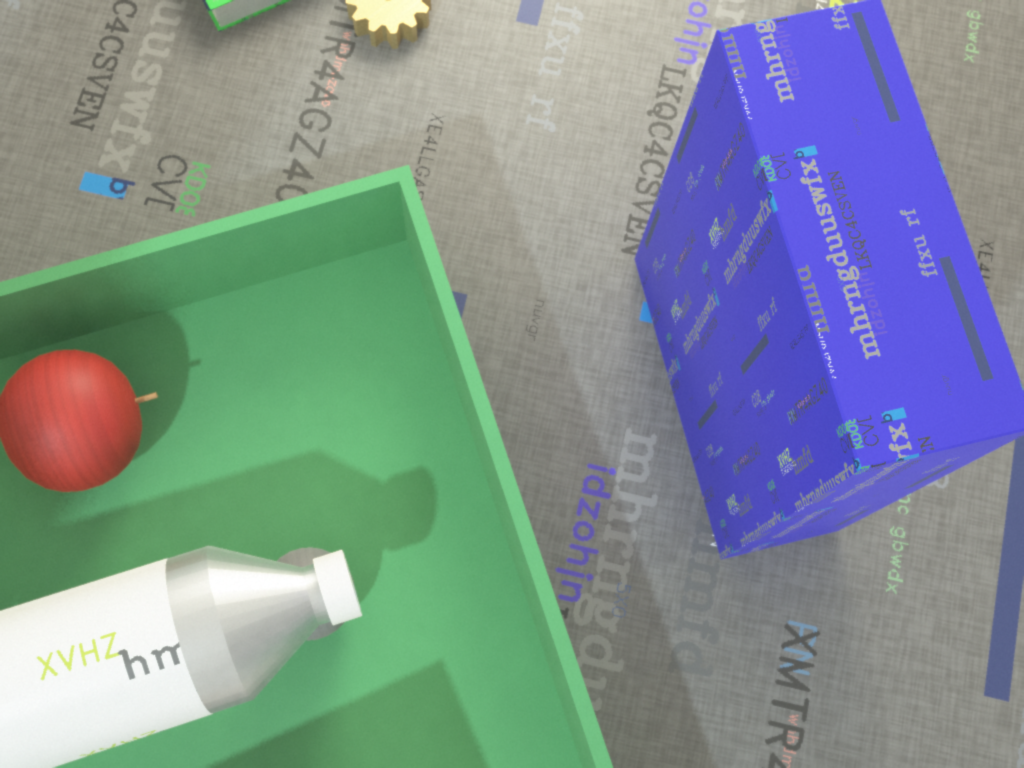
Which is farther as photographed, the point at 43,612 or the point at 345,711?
the point at 345,711

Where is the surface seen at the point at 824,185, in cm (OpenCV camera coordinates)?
(10.7, -6.8, 41.4)

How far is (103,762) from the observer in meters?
0.562

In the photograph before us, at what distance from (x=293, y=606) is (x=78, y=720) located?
9.4cm

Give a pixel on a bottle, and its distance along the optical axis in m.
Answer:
(155,648), 0.484 m

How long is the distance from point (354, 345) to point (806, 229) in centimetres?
28.0

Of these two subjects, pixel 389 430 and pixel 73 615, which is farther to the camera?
pixel 389 430

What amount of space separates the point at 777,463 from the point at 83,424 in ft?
0.996

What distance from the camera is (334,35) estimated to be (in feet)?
2.204

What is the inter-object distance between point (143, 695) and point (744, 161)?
31.2 centimetres

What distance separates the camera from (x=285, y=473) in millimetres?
602

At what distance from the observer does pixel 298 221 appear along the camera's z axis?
1.882 ft

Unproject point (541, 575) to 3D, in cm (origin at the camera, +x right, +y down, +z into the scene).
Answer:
(1.3, 8.2, 52.1)

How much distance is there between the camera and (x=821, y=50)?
0.428 m

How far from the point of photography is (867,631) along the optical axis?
594mm

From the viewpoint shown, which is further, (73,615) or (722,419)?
(722,419)

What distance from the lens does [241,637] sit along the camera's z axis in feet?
1.614

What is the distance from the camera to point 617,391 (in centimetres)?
62.2
